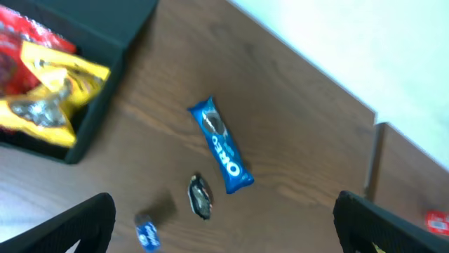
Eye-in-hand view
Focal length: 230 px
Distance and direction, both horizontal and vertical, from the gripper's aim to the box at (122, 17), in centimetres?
left 17.5, up 7.9
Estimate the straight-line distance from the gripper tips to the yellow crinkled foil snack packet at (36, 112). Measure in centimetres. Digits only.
32.6
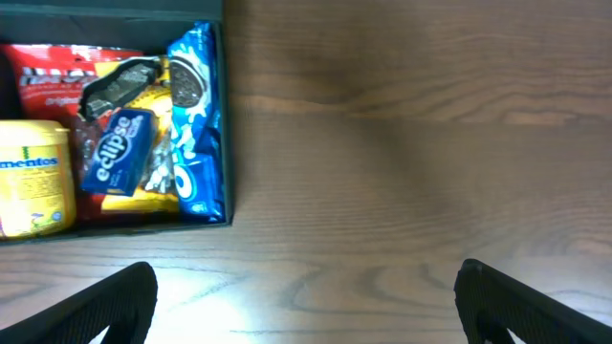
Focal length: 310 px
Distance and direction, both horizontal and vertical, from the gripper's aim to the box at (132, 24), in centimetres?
left 14.7, up 7.6
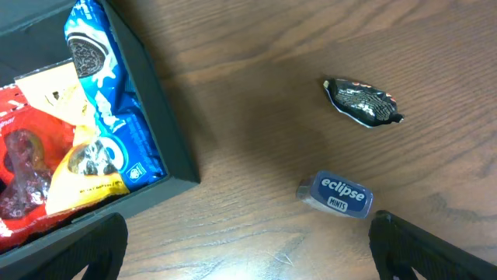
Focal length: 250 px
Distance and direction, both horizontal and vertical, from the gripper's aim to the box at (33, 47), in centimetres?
left 20.0, up 5.2
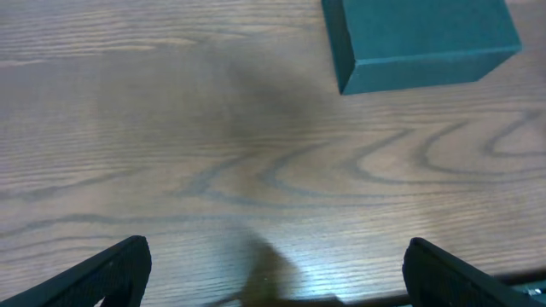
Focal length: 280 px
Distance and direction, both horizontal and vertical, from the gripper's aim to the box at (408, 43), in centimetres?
right 15.4, up 4.6
